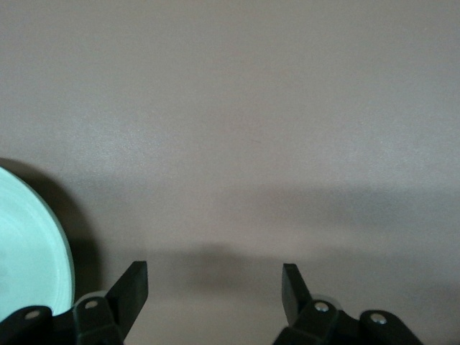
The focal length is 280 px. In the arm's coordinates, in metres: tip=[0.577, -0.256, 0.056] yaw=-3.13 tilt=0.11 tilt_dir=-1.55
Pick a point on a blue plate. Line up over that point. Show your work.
Blue plate: pixel (36, 256)
Where the gripper would land: (219, 254)
Gap right in the image ≈ -0.146 m
Gap up in the image ≈ 0.001 m
Image right, in the arm's axes = (cos(yaw), sin(yaw)) = (cos(-3.13), sin(-3.13)) = (-1.000, -0.012)
Image up, in the arm's axes = (-sin(yaw), cos(yaw)) = (0.012, -1.000)
Move = gap right · image right + gap up · image up = -0.146 · (-1.000, -0.012) + 0.001 · (0.012, -1.000) = (0.146, 0.001) m
New position = tip + move = (0.577, -0.256) + (0.146, 0.001) = (0.723, -0.255) m
Distance to move = √(0.146² + 0.001²) = 0.146 m
Lined up before the move (within 0.02 m)? 0.146 ≥ 0.02, so no
